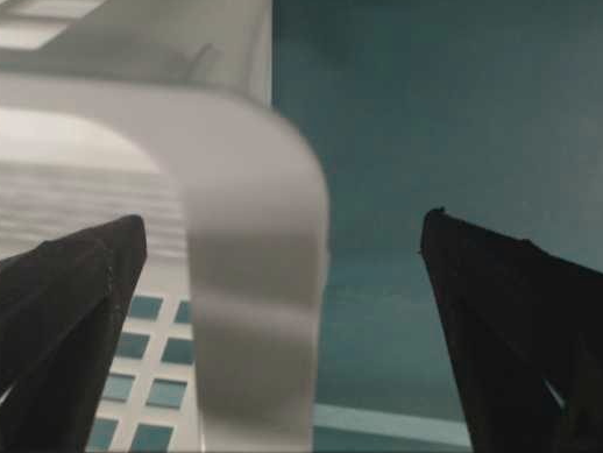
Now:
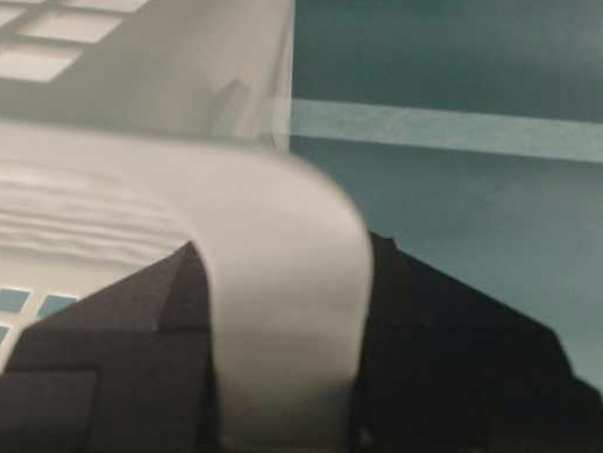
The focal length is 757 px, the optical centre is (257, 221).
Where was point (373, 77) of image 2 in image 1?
[328, 388]
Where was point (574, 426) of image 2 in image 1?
on the gripper
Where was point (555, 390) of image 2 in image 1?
on the gripper
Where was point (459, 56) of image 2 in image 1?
[390, 380]
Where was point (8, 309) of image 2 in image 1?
out of view
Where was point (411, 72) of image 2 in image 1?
[356, 387]
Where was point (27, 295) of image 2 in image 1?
out of view
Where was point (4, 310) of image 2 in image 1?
out of view
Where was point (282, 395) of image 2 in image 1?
out of view
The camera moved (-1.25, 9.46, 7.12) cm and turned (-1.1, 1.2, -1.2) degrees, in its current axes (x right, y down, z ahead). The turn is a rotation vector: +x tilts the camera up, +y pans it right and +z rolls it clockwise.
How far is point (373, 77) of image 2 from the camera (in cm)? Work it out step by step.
Match in image 1: (328, 388)
Lens distortion: small
With the camera's turn undone = (328, 388) rotated by (1.1, -1.2, 1.2) degrees = (308, 374)
Disparity in y = 374 − 77 = 297 px
Pixels from centre = 374 − 221 = 153 px
Depth = (focal length × move down − pixels from centre × move ahead) / disparity = (757 × 9.46 − 153 × 7.12) / 297 = (7161.22 − 1089.36) / 297 = 6071.86 / 297 = 20.4 cm
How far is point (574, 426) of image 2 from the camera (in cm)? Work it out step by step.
Match in image 1: it moves with the camera, so can't triangulate
Depth ≈ 8.4 cm
